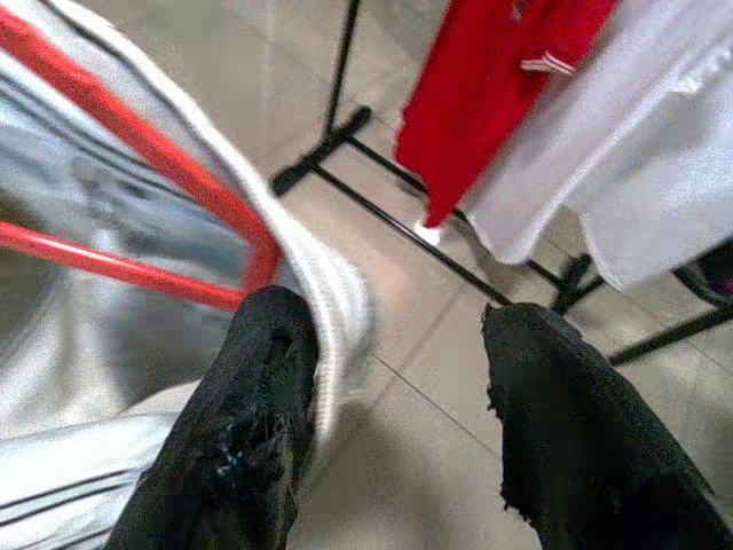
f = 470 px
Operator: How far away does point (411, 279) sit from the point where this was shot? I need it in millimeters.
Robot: 971mm
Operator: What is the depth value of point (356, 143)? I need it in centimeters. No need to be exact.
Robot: 113cm
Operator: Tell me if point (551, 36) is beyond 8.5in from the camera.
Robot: yep
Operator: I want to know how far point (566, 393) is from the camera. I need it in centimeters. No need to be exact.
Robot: 7cm
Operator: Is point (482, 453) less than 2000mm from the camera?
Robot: yep
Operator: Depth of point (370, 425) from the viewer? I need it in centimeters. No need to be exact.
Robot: 80cm
